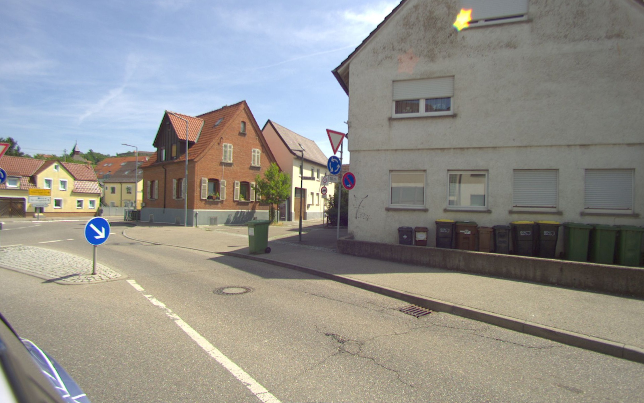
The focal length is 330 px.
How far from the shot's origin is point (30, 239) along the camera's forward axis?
15864mm

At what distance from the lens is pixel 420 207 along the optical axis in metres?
11.3

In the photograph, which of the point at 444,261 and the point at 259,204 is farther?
the point at 259,204

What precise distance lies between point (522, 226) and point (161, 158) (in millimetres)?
26813

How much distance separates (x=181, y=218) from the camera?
81.8 feet

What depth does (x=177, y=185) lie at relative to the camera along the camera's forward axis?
84.6ft

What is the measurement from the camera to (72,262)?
9275 millimetres

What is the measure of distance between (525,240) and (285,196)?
18.8 metres

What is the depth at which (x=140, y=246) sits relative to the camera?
14.8 meters

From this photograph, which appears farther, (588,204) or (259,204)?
(259,204)

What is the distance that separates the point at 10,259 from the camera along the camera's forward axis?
9.71 m

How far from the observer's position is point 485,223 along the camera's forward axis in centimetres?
1054

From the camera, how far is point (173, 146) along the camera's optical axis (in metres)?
26.6

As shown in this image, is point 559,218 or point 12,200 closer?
point 559,218

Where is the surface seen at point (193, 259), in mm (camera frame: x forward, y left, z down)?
(10852, 3994, 1867)

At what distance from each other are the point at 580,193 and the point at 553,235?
1.60m

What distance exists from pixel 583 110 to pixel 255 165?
73.1 feet

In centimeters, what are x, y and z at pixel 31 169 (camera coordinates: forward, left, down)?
(4425, 3773, -399)

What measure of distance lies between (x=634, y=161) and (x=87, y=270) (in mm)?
14855

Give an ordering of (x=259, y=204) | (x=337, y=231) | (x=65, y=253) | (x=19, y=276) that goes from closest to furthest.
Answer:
(x=19, y=276) < (x=65, y=253) < (x=337, y=231) < (x=259, y=204)

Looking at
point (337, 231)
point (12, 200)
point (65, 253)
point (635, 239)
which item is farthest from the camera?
point (12, 200)

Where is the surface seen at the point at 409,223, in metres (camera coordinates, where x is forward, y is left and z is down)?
(11.20, -3.08, 0.74)

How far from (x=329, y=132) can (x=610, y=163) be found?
8.12m
